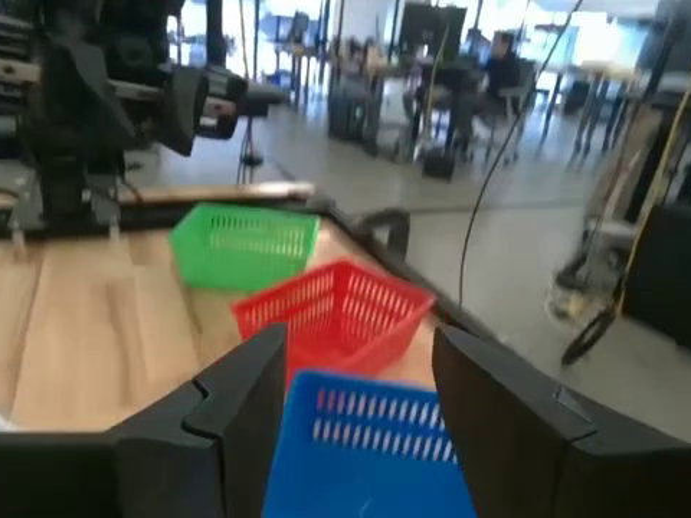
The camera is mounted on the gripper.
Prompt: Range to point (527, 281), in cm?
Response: 257.2 cm

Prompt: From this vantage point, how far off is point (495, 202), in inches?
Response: 149.8 in

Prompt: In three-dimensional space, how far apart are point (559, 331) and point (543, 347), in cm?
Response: 18.0 cm

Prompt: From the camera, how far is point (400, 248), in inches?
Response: 27.4 in

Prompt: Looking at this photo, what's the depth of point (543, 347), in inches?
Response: 78.9 in

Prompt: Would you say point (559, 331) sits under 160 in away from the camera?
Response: Yes

